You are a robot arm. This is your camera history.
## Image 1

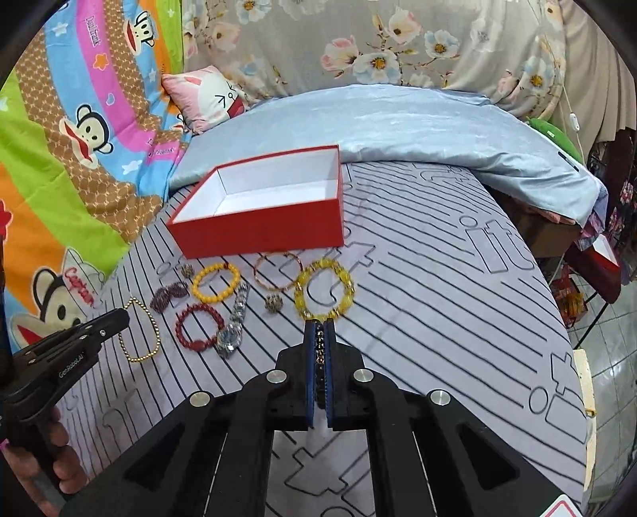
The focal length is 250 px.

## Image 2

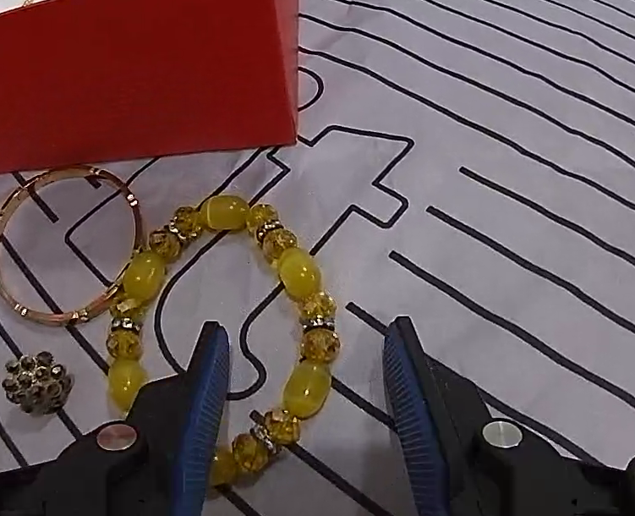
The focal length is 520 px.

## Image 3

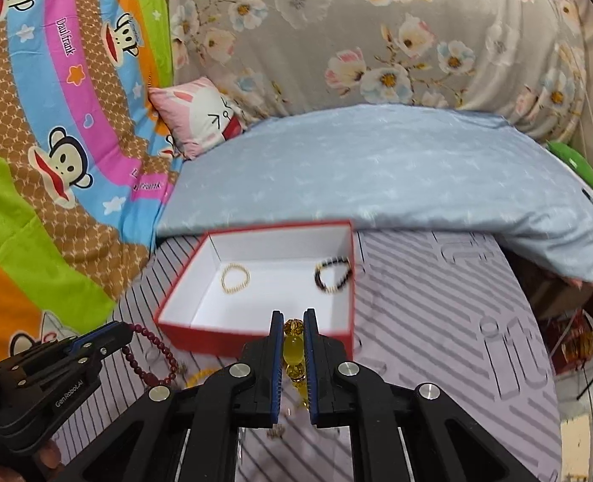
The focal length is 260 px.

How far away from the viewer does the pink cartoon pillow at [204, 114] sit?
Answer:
0.907 metres
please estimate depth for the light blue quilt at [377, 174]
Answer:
0.535 metres
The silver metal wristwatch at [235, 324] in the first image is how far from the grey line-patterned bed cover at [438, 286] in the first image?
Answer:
0.209 metres
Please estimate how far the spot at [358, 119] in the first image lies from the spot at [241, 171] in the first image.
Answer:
0.391 metres
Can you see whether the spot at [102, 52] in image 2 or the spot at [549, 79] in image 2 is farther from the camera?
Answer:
the spot at [549, 79] in image 2
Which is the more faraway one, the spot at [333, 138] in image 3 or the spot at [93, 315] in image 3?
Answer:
the spot at [333, 138] in image 3
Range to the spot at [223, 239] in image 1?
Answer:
0.291 metres
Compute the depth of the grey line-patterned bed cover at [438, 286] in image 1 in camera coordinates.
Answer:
0.229 metres
